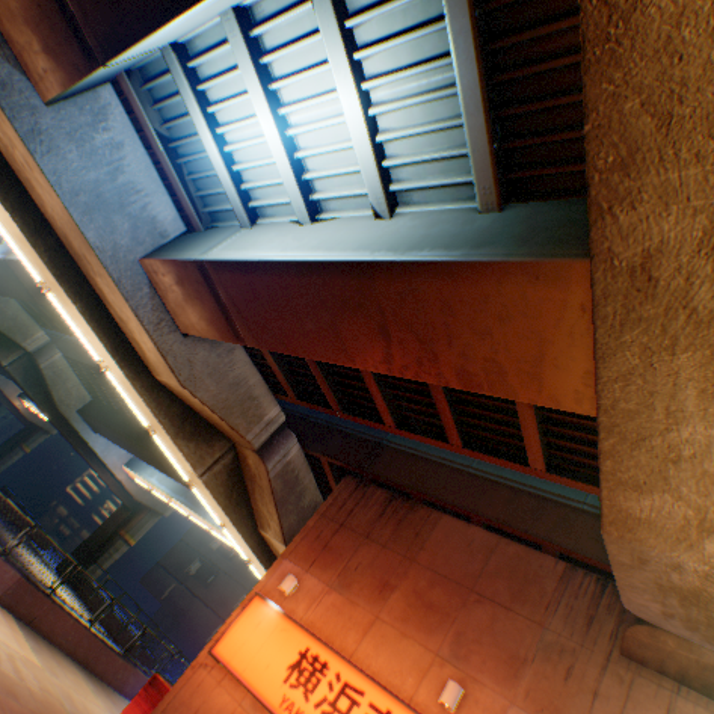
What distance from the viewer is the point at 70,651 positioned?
15.9 metres

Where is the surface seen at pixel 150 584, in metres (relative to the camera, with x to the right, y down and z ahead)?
(-19.79, 21.76, 43.81)

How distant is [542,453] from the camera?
31.3 feet

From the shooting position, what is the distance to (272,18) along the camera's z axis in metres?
7.04

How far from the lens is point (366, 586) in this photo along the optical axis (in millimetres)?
11086

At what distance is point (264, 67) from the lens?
7613mm

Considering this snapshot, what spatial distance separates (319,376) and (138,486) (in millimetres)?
28651

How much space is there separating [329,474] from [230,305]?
7985 millimetres

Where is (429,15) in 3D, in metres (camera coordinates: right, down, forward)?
(0.82, -4.01, 5.94)

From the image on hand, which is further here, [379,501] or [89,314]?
[379,501]

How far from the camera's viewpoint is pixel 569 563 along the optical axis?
33.7 ft

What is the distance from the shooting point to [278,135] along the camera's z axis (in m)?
7.88

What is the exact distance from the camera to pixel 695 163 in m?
3.26

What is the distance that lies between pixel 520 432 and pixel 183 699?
9.22 m

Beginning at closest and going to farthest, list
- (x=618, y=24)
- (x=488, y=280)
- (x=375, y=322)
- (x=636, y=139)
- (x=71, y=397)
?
(x=618, y=24)
(x=636, y=139)
(x=488, y=280)
(x=375, y=322)
(x=71, y=397)

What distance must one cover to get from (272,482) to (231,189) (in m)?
9.06

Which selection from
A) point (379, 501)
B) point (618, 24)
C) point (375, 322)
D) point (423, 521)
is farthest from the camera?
point (379, 501)

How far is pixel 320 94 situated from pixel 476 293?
404 centimetres

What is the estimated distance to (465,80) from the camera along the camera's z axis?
227 inches

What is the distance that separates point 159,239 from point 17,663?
10.9m

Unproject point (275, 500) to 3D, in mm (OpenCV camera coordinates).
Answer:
(-2646, 4599, 15084)

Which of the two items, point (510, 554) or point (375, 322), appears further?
point (510, 554)

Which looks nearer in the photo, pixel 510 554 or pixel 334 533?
pixel 510 554
